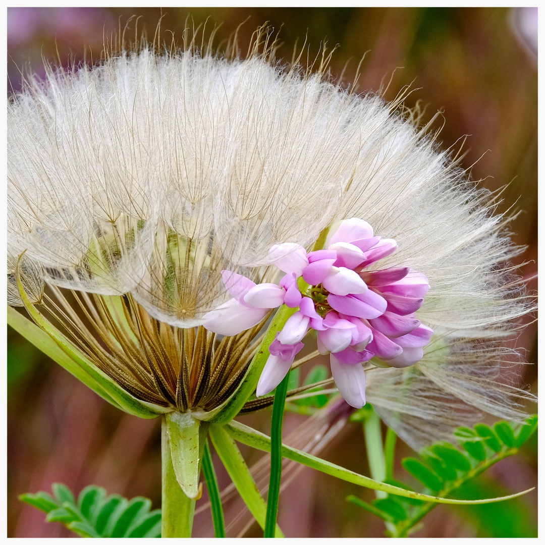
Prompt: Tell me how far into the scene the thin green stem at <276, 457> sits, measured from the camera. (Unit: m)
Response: 0.120

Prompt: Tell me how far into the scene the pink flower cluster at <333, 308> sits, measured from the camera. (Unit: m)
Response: 0.115

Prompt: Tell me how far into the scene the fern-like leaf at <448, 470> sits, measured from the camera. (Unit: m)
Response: 0.151

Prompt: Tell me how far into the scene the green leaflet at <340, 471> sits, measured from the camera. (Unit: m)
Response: 0.123

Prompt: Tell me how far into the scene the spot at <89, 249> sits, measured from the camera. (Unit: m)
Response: 0.124

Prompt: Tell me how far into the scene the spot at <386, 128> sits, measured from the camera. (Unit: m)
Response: 0.136

